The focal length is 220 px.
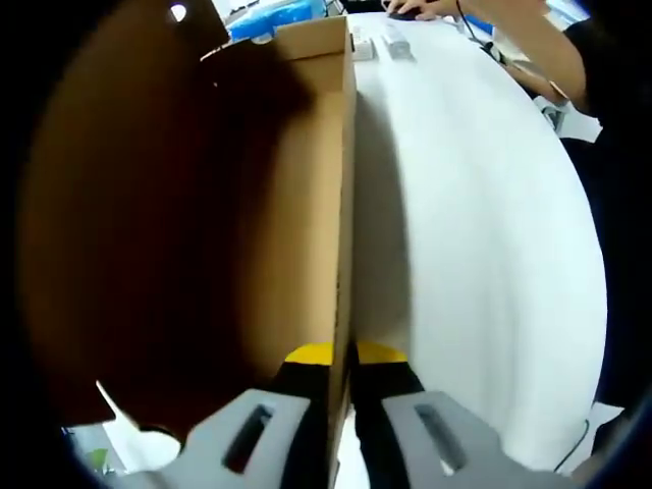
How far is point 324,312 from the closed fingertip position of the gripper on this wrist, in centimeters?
1.6

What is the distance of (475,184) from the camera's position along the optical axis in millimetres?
137

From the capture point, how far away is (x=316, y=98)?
0.583 ft

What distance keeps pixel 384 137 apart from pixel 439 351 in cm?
16.6

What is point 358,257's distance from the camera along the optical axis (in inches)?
5.39

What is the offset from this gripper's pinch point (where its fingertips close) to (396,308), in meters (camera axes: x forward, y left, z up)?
(0.000, -0.037, 0.013)

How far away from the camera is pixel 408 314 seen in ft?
0.402

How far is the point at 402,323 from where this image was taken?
12.1 cm

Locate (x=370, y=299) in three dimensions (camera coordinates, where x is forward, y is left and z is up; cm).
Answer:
(12.9, -1.8, -3.2)

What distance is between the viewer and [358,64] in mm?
203

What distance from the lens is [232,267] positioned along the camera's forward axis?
0.155m

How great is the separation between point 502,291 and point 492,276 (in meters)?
0.014

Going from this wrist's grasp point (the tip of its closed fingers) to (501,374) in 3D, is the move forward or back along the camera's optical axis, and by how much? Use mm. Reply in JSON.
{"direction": "back", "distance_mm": 27}

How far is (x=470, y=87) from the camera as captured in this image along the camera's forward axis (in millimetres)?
168

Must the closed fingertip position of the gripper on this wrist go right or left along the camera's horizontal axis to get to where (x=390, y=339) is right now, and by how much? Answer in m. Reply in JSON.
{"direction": "right", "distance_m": 0.033}

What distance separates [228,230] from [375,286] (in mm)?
126

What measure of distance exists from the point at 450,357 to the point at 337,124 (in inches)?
7.95

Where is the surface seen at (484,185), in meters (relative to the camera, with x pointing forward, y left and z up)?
(0.135, -0.112, 0.047)

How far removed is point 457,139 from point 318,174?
0.412ft

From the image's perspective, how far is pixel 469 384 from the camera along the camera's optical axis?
0.101 meters

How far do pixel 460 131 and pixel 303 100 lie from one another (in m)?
0.156

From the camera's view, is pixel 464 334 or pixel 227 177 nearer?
pixel 464 334

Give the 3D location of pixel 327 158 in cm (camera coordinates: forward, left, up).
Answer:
(16.0, 1.0, 7.0)

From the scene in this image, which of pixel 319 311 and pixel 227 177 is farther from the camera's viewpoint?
pixel 227 177
